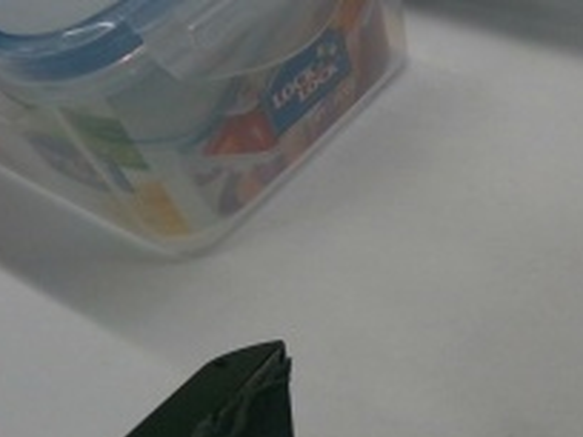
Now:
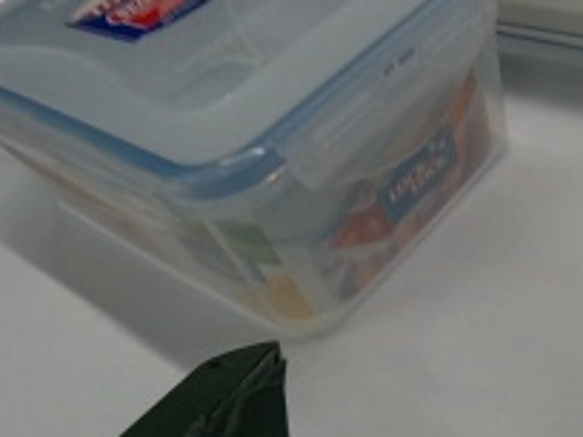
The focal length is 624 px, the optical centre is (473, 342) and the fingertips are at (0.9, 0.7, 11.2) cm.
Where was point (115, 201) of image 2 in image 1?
out of view
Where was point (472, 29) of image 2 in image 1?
out of view
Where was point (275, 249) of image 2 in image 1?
[141, 151]
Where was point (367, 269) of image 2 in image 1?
[250, 183]
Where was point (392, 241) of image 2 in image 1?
[279, 153]
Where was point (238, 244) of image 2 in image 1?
[95, 142]
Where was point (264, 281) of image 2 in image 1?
[130, 189]
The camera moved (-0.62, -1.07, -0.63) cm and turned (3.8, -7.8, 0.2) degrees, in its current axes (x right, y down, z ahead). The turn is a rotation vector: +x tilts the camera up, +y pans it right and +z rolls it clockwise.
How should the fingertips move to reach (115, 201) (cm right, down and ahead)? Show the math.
Match in image 1: out of view, so can't triangulate
Depth by eye ≈ 17.5 cm
Right of the camera = (x − centre x) × depth / focal length = (115 − 473) × 17.5 / 624 = -10.0 cm
Down from the camera = (y − centre y) × depth / focal length = (201 − 342) × 17.5 / 624 = -4.0 cm
Offset = (right, down, depth) − fingertips = (-10.0, -4.0, 17.5) − (0.9, 0.7, 11.2) = (-10.9, -4.7, 6.3) cm
Between the fingers? no
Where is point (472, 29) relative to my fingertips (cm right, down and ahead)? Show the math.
Match in image 1: out of view, so can't triangulate
Depth by eye ≈ 17.9 cm
Right of the camera = (x − centre x) × depth / focal length = (472 − 473) × 17.9 / 624 = 0.0 cm
Down from the camera = (y − centre y) × depth / focal length = (29 − 342) × 17.9 / 624 = -9.0 cm
Offset = (right, down, depth) − fingertips = (0.0, -9.0, 17.9) − (0.9, 0.7, 11.2) = (-0.9, -9.7, 6.7) cm
Between the fingers? no
